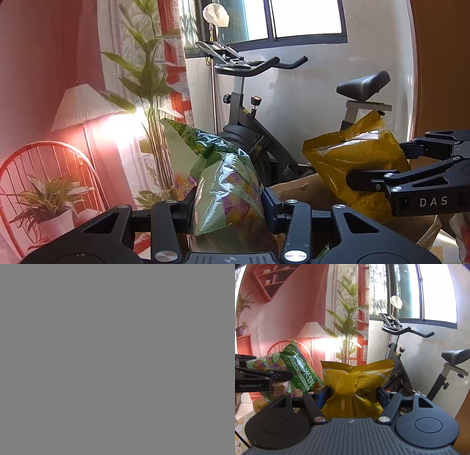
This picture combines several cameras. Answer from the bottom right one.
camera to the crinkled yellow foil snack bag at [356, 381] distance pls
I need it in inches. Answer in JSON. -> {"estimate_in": 4.5}
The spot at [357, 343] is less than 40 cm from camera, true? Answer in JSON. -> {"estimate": false}
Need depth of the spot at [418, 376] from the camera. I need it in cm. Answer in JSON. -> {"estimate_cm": 107.4}
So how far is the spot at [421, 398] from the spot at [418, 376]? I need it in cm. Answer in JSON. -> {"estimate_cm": 123.3}
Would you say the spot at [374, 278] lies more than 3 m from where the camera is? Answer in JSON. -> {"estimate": false}
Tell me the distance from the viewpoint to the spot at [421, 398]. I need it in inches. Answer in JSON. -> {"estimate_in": 2.9}
